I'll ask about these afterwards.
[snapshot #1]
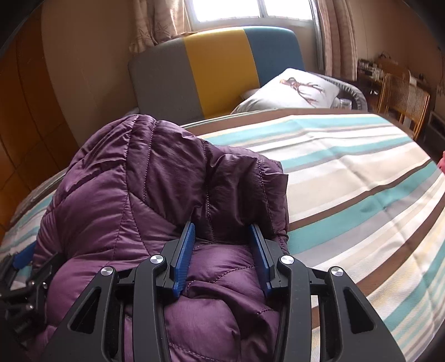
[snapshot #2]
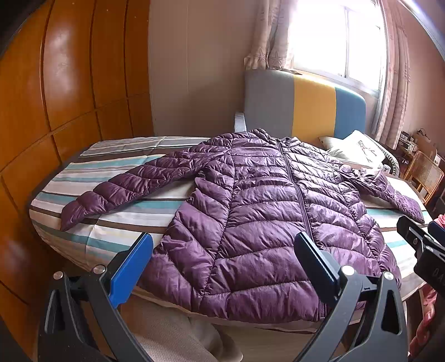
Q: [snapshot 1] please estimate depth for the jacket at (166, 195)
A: ~120mm
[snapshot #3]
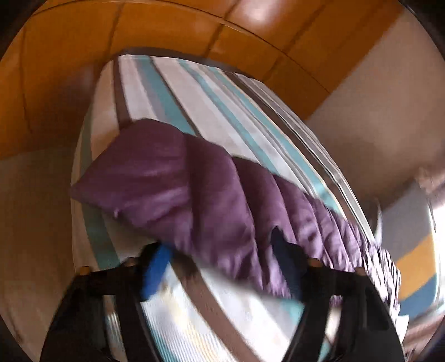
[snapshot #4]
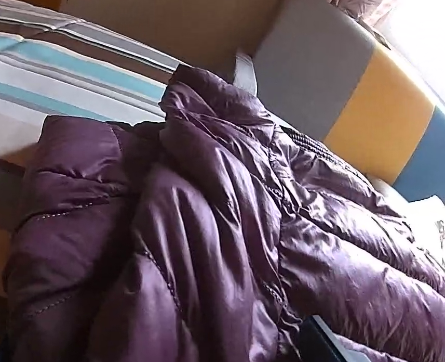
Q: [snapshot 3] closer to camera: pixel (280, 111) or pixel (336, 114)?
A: Pixel (280, 111)
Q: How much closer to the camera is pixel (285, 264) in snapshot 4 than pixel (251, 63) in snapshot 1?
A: 720mm
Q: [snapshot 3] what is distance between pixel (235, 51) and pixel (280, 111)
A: ~472mm
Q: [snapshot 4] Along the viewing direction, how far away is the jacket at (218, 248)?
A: ~109mm
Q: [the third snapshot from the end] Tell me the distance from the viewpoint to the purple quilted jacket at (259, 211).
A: ~293mm
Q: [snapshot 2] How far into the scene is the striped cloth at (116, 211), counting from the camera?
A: ~328mm
